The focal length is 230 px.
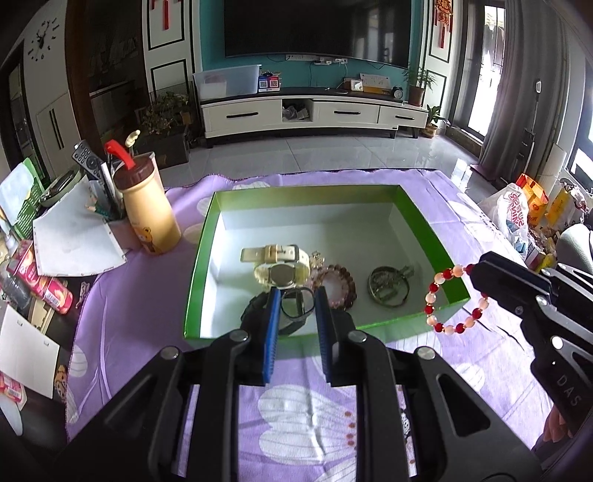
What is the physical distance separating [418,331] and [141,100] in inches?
153.65

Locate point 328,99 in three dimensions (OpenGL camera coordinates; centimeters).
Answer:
(25.1, 106.3, -155.4)

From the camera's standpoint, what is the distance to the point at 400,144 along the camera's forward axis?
1821mm

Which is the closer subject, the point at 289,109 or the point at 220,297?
the point at 220,297

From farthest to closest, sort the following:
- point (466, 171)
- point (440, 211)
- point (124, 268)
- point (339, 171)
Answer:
point (466, 171) > point (339, 171) > point (440, 211) > point (124, 268)

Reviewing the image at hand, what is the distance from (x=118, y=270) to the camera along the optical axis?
0.913 feet

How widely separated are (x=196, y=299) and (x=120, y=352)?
0.149 metres

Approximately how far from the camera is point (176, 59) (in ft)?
4.093

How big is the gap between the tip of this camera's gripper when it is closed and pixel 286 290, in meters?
0.122

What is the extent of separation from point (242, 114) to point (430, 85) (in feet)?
6.463

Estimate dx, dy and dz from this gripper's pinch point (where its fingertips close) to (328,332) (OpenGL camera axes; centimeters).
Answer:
(1.3, -0.4, 4.7)

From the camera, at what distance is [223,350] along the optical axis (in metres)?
0.070

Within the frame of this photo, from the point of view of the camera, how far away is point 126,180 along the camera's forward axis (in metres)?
0.225

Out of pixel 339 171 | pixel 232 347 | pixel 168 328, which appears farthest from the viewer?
pixel 339 171

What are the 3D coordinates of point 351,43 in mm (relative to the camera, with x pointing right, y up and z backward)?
(477, 1661, -1418)

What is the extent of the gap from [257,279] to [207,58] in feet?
6.465

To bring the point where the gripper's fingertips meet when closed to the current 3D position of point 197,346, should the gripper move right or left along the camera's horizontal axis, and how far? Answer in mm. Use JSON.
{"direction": "left", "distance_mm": 86}

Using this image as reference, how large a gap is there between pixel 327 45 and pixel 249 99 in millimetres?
857

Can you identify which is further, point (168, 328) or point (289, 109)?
point (289, 109)

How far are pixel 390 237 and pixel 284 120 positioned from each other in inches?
62.82

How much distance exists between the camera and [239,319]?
0.244 meters

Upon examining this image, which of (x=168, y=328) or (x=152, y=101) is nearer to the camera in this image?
(x=168, y=328)

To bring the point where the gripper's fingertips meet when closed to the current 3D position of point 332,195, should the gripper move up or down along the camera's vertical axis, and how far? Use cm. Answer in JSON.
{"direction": "up", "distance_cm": 9.2}

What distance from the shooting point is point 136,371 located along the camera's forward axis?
179 millimetres

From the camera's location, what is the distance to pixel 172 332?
0.223 meters

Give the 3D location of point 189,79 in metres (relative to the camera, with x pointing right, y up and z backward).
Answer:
(-0.890, 1.285, -1.409)

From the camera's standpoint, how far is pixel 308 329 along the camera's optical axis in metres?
0.238
